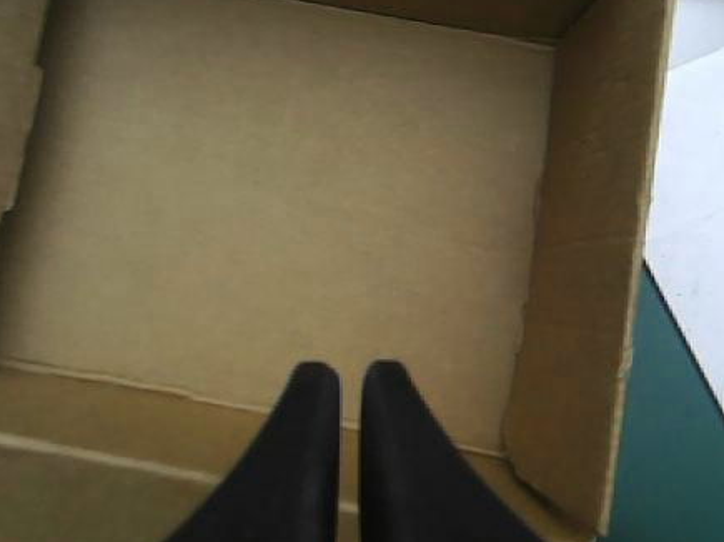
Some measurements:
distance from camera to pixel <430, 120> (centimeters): 32.8
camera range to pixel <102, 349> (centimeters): 31.6
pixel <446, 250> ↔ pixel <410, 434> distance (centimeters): 23.1
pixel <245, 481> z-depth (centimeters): 8.7
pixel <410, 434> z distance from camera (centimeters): 9.7
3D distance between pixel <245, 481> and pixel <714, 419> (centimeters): 31.6
